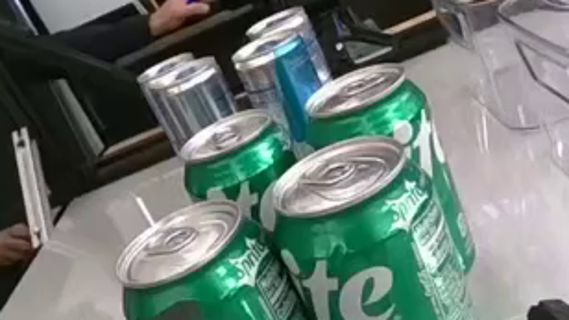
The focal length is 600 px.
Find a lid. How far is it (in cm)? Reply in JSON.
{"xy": [178, 246], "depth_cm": 22.7}
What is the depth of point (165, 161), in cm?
80.2
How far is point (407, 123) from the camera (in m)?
0.290
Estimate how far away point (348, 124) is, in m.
0.287
